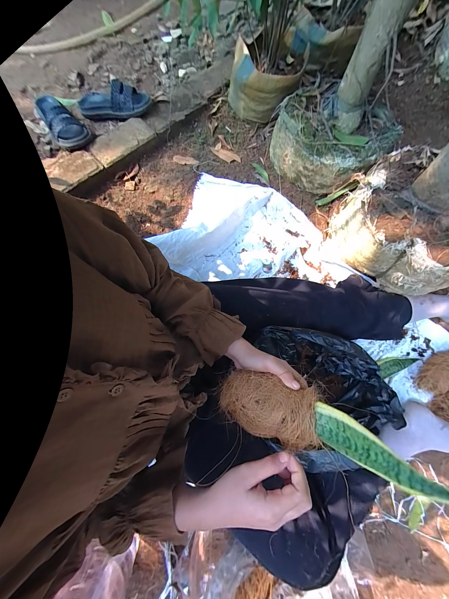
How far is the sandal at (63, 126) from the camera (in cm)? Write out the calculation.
Edge pixels: (36, 99), (84, 146)
Physical size ≈ 21.3 cm
Apparent size = √((84 − 36)² + (146 − 99)²) = 67 px
Focal length ≈ 220 px
Depth = focal length × physical size ÷ apparent size = 220 × 21.3 ÷ 67 = 69.9 cm
